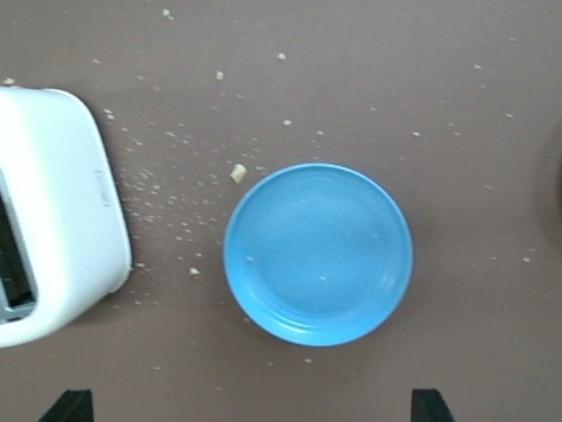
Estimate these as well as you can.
Q: Which way in the image, up or down, should the robot move the blue plate located at <319, 252> to put it at the toaster? Format: JSON
A: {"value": "up"}
Q: The toaster is the target. Which way does the blue plate located at <319, 252> have to move in the image to reach it, right or left? Format: JSON
A: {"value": "left"}
Q: If the gripper fingers can only open to 35 centimeters, is the blue plate located at <319, 252> too wide to fit between them? Format: JSON
A: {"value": false}
